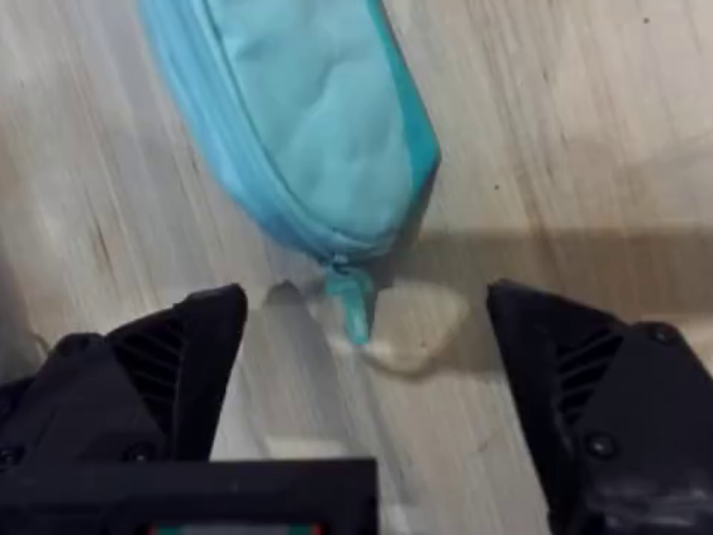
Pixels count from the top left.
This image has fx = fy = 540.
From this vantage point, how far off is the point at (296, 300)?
Around 251 mm.

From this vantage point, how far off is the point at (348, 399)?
Around 251 mm.

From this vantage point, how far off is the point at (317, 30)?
Around 167 mm.

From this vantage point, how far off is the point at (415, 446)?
Around 246 mm.

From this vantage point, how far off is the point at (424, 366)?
Around 240 mm.

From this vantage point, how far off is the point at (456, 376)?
Around 236 mm.

